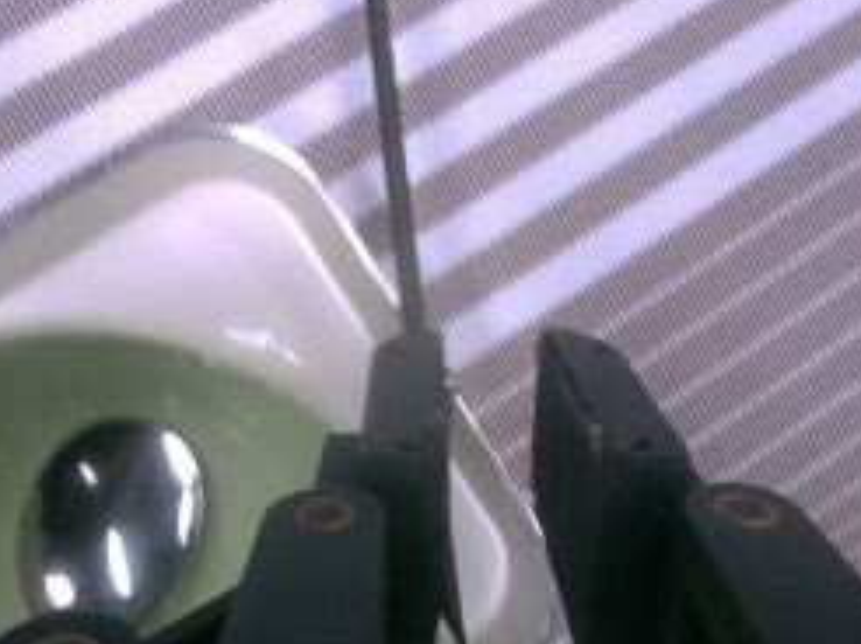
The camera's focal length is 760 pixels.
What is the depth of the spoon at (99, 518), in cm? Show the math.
Real span ≈ 3.5 cm
Edge pixels: (25, 513), (199, 525)
Span in the image = √((199 − 25)² + (525 − 513)²) = 174 px
Distance = focal length × real span / span in the image = 760 × 3.5 / 174 = 15.3 cm
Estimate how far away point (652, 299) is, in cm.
19.9
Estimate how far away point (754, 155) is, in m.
0.201
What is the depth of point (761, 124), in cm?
20.1
